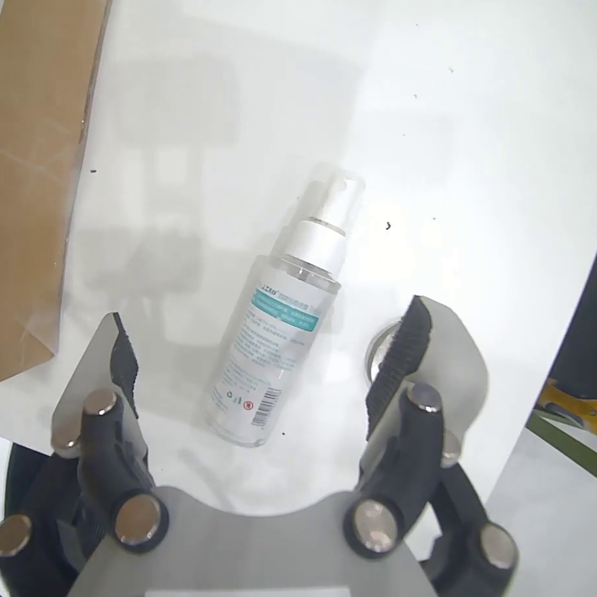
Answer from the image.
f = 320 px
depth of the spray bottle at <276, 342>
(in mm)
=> 151 mm
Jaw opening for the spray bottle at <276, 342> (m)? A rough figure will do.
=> 0.04 m
